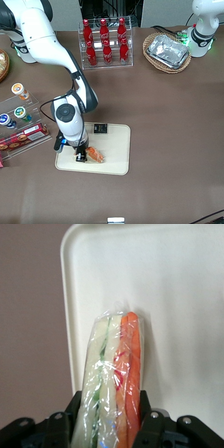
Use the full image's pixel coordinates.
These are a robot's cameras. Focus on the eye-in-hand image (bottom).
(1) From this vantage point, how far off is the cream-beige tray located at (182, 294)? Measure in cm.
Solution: Roughly 18.9cm.
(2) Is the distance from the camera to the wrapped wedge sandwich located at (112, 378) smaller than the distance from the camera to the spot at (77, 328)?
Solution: yes
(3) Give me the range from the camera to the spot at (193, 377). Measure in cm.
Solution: Roughly 20.2cm.
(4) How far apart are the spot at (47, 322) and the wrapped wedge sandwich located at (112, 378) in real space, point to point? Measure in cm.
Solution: Roughly 14.1cm in a straight line.
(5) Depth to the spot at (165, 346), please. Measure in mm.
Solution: Approximately 205mm.
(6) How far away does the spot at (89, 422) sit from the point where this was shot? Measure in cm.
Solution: 13.6cm or so.
